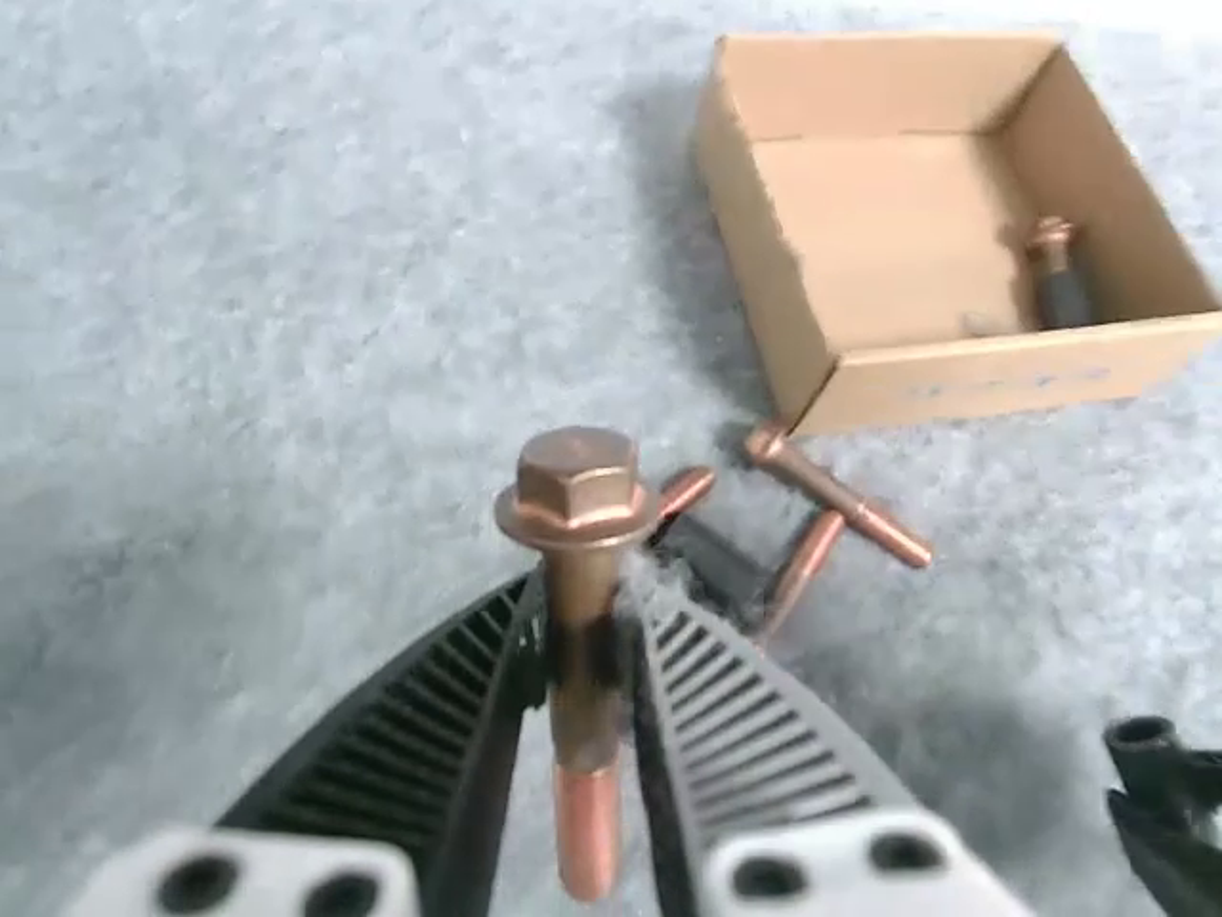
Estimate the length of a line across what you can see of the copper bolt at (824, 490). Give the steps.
Real size ~ 7.2 cm
Opposite edges: (751, 432), (922, 567)
Apparent size = sqrt((922 - 751)**2 + (567 - 432)**2) = 218 px
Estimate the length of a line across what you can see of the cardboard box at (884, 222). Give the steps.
Real size ~ 16.3 cm
Opposite edges: (725, 239), (1154, 195)
Apparent size = sqrt((1154 - 725)**2 + (239 - 195)**2) = 431 px
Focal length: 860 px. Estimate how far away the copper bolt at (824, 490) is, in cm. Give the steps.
Depth = focal length * real size / apparent size = 860 * 7.2 / 218 = 28.4 cm
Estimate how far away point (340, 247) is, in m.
0.329
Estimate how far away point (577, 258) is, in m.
0.340
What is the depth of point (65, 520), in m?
0.266
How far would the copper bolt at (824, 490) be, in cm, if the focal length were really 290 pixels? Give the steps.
Depth = focal length * real size / apparent size = 290 * 7.2 / 218 = 9.6 cm
